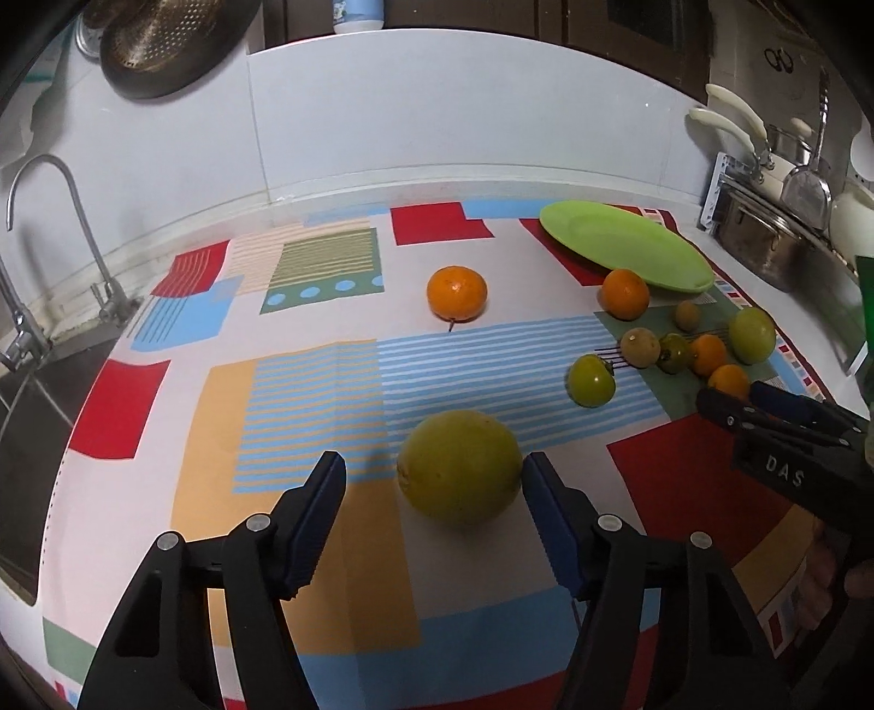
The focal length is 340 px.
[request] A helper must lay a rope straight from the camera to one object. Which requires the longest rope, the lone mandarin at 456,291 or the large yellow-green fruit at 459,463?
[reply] the lone mandarin
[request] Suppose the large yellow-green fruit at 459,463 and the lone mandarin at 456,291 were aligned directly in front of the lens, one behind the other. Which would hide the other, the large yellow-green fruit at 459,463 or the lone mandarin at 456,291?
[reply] the large yellow-green fruit
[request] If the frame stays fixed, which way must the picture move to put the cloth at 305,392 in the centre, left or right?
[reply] right
